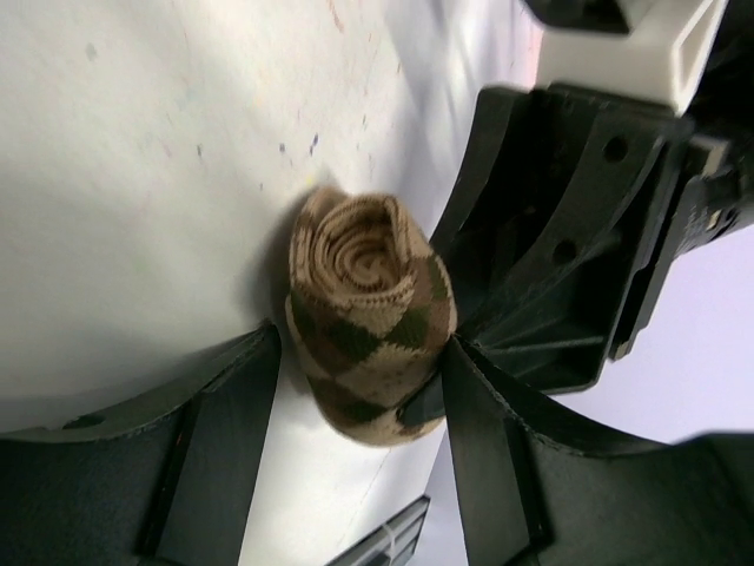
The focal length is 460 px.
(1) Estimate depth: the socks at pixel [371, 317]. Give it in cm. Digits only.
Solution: 12.6
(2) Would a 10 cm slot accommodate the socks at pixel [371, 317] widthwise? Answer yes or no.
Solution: Yes
